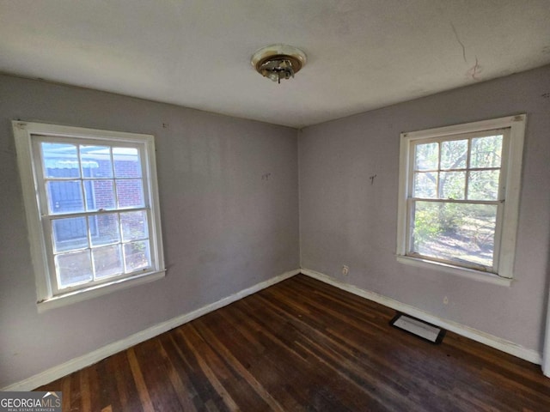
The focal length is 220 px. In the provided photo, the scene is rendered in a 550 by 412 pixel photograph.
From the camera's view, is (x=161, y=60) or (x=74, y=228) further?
(x=74, y=228)

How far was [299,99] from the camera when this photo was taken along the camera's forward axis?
7.12 feet

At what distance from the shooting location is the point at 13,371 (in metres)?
1.63

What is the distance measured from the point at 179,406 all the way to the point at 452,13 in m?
2.80

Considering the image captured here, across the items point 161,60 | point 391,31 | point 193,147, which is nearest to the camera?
point 391,31

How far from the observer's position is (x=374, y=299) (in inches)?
108

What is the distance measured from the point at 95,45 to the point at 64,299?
185 centimetres

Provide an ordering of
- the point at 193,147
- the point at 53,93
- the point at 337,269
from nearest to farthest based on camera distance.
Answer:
the point at 53,93, the point at 193,147, the point at 337,269

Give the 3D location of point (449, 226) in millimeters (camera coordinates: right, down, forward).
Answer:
(1716, 199, 2191)

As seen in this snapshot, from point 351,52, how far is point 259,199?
199cm

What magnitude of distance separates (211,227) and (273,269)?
1.22 meters

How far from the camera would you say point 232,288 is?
9.29ft

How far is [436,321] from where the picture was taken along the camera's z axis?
7.41 ft

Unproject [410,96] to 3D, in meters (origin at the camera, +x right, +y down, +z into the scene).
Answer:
(1.31, -1.06, 2.16)

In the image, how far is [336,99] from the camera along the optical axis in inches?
86.7

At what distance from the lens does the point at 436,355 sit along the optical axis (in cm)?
189

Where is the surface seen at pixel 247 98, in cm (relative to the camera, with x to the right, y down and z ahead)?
(-26, -102, 210)

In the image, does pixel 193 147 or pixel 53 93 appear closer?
pixel 53 93

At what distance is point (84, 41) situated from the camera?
1207 millimetres

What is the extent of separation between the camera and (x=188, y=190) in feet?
7.84

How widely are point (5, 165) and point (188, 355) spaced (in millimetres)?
2006

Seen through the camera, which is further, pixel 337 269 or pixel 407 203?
pixel 337 269

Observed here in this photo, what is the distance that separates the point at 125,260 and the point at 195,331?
1.00 metres
